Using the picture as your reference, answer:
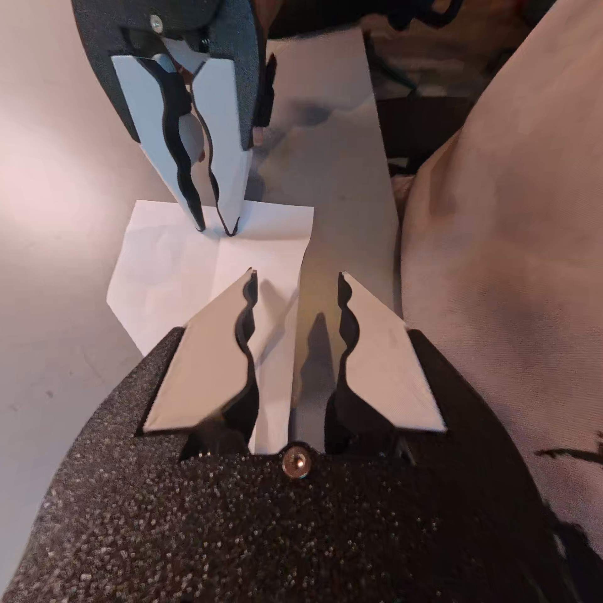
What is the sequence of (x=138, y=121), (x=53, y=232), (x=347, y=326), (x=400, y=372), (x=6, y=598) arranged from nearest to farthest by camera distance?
(x=6, y=598) → (x=400, y=372) → (x=347, y=326) → (x=138, y=121) → (x=53, y=232)

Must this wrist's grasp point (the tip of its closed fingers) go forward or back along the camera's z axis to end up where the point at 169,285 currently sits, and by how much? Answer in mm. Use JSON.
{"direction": "forward", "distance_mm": 40}

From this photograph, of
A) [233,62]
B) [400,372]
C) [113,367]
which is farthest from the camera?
[113,367]

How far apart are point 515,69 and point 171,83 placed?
0.21m

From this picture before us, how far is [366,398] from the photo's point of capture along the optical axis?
69mm

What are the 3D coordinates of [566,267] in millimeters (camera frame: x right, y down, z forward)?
(125, -16, 120)

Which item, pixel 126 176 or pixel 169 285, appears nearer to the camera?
pixel 169 285

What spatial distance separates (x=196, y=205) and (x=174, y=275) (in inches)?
2.20

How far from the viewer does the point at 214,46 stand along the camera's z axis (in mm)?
126

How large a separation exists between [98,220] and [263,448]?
215mm

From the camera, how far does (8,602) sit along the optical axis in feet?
0.13

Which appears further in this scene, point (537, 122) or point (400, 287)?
point (400, 287)

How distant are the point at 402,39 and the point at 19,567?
79.66 inches

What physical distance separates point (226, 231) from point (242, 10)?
11.9 cm

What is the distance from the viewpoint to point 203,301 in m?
0.19

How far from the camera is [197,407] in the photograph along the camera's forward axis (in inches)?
2.62

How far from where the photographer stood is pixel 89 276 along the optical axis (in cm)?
19.0

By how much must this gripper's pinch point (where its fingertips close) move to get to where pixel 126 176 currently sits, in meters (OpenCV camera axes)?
(-0.149, -0.092, 0.062)

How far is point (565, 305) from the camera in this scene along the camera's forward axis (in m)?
0.12

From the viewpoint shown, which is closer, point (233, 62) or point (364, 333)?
point (364, 333)

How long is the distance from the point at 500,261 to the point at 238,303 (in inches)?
5.82

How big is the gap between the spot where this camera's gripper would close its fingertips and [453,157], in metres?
0.15

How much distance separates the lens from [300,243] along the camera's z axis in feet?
0.69

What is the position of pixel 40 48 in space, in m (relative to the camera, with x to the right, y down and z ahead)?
(-0.250, -0.242, 0.243)

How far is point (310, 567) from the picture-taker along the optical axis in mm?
39

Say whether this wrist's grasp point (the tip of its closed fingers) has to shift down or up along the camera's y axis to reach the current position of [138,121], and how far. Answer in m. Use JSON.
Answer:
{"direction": "up", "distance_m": 0.094}

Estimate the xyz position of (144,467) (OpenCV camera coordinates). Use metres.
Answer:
(-0.034, 0.036, 0.054)
